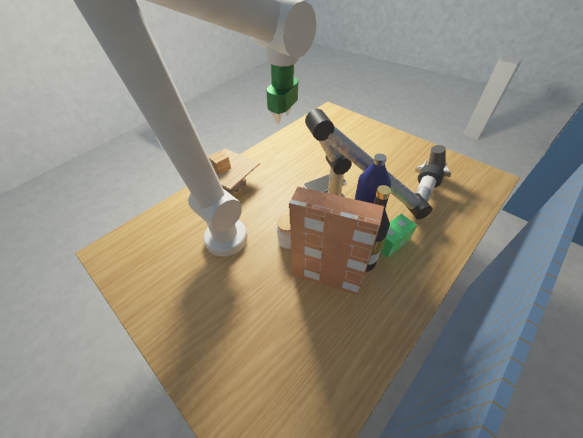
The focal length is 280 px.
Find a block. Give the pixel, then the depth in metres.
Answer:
(219, 162), 1.015 metres

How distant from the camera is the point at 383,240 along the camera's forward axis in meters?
0.75

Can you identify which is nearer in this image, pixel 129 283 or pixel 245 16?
pixel 245 16

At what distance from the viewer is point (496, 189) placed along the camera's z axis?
41.86 inches

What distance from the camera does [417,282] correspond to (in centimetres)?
82.5

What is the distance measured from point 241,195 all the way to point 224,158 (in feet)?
0.50

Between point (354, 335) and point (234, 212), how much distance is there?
464 millimetres

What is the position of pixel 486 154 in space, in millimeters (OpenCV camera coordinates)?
(1655, -544, 2402)

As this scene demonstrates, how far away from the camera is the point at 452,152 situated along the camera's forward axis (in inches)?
47.86

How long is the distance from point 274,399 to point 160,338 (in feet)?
1.09

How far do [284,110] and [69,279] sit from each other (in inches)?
70.27

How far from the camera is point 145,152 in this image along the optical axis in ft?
8.47

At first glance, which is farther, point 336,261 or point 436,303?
point 436,303

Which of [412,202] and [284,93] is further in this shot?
[412,202]

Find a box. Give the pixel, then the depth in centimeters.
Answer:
[398,234], 84.7 centimeters

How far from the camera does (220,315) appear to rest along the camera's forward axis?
780 mm

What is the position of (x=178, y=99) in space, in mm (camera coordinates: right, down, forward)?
(-220, -233, 551)

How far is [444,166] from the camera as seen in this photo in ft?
3.43

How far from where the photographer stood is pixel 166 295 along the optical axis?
2.705 ft
